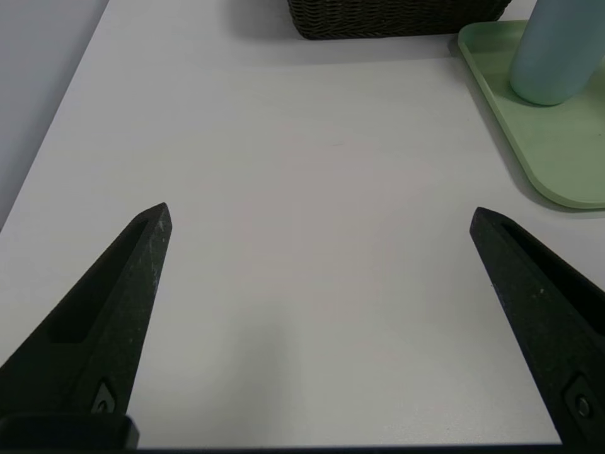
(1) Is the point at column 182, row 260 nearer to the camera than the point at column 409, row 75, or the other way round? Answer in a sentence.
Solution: Between the point at column 409, row 75 and the point at column 182, row 260, the one closer to the camera is the point at column 182, row 260.
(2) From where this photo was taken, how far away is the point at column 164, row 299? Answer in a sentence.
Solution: From where the picture was taken, the point at column 164, row 299 is about 27.9 cm away.
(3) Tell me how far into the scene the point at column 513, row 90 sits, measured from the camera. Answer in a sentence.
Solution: The point at column 513, row 90 sits 40.6 cm from the camera.
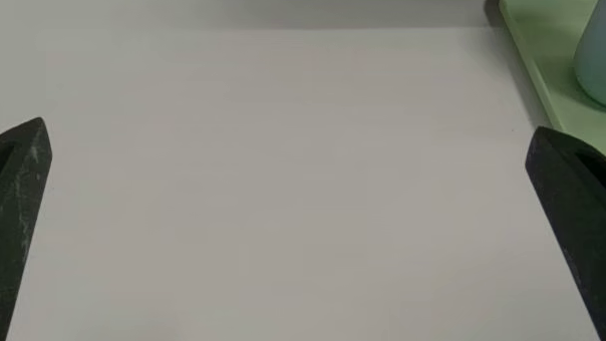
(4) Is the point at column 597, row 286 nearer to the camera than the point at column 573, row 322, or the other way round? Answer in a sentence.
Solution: Between the point at column 573, row 322 and the point at column 597, row 286, the one closer to the camera is the point at column 597, row 286.
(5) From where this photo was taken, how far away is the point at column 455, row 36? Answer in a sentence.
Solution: From where the picture was taken, the point at column 455, row 36 is about 48.3 cm away.
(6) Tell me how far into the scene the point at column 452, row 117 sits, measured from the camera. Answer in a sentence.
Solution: The point at column 452, row 117 sits 42.8 cm from the camera.
